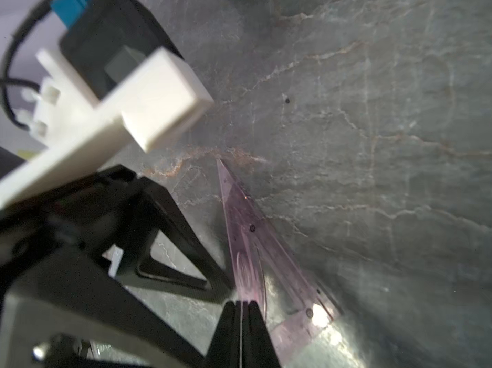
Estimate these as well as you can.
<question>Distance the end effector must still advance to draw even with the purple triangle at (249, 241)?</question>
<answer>Around 5.4 cm.</answer>
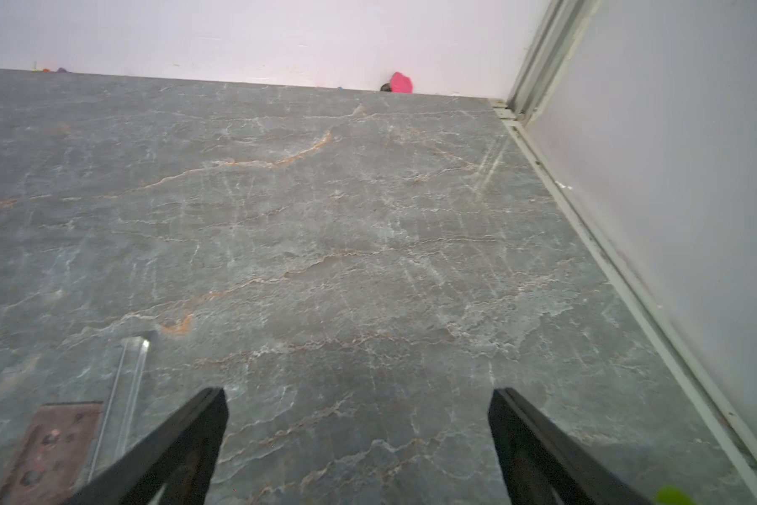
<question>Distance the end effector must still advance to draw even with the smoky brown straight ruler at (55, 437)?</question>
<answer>Around 2.1 cm.</answer>
